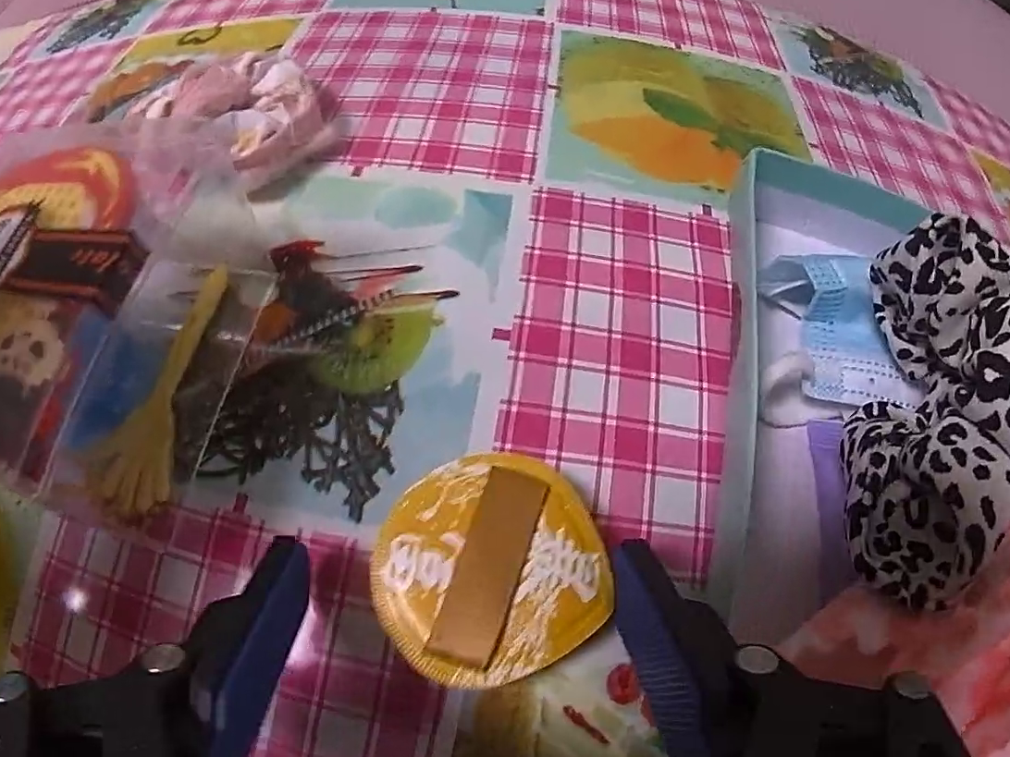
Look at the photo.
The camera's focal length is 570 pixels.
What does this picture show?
A gripper is poised around a round yellow item with a brown strip across it, on a colourful patterned tablecloth with a packet, scrunchies and an open box nearby.

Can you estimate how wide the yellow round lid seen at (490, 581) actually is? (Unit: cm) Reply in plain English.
The yellow round lid seen at (490, 581) measures 4.9 centimeters across.

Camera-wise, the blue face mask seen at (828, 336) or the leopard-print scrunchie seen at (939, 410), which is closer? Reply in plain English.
Looking at the blue face mask seen at (828, 336) and the leopard-print scrunchie seen at (939, 410), the camera sits closer to the leopard-print scrunchie.

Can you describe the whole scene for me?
Two dark gripper fingers reach in from the bottom, on either side of a round yellow item with white markings and a brown strip, on a cloth of pink checks and fruit pictures. On the left are a shiny, partly see-through packet and a pale pink scrunchie. On the right, an open teal-edged box holds a blue face mask and a black-and-white leopard-print scrunchie.

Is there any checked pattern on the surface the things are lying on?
Yes, pink and white checks.

